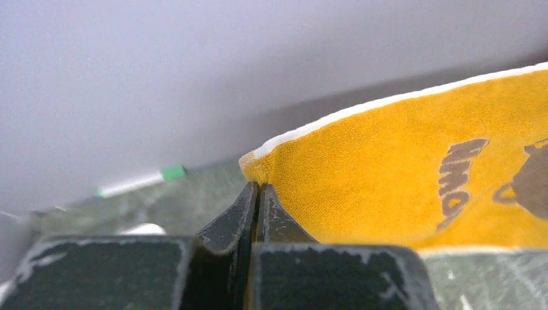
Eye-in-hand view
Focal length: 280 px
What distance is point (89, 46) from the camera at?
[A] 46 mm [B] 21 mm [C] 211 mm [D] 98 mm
[C]
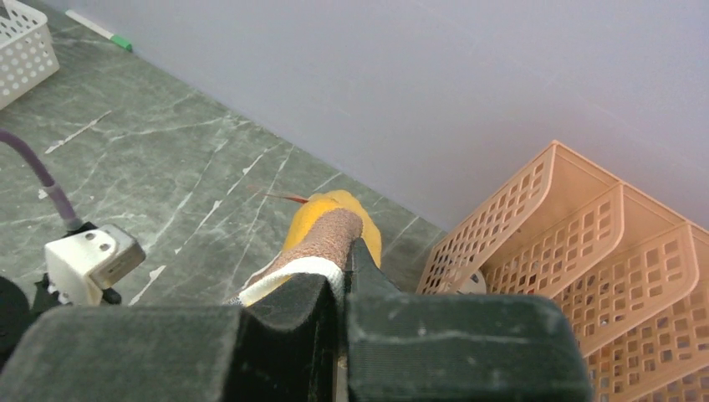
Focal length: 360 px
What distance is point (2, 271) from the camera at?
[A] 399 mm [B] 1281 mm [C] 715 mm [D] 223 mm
[A]
